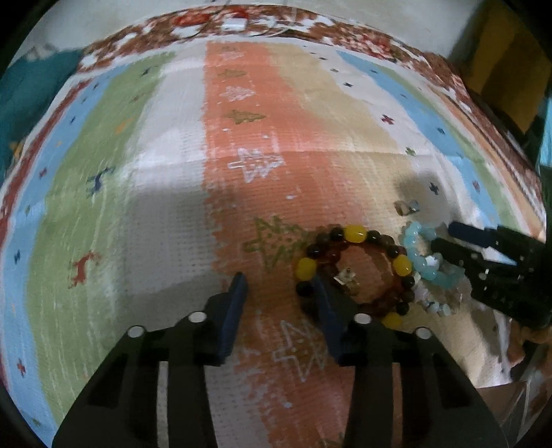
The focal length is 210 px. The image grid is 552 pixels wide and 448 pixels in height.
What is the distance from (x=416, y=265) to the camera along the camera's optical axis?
0.14 m

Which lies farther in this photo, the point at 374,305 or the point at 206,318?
the point at 374,305

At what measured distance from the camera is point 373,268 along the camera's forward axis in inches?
5.35

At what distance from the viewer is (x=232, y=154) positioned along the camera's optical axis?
0.16 meters

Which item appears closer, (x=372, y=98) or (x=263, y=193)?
(x=263, y=193)

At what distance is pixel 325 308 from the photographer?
85 millimetres

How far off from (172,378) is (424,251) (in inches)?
7.48

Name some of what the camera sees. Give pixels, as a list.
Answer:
- brown-and-yellow bracelet [355,272]

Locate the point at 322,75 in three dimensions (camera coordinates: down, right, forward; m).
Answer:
(-0.253, 0.071, 0.283)

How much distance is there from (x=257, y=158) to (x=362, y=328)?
145mm

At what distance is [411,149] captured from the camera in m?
0.22

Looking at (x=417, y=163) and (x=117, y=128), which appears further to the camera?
(x=417, y=163)

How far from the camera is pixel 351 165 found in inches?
7.11

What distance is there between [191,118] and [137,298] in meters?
0.17

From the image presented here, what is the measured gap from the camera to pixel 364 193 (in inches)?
6.57

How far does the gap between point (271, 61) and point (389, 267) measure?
363mm

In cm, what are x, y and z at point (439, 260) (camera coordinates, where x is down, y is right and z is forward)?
(2.9, 14.0, 14.6)

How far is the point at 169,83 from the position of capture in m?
0.22
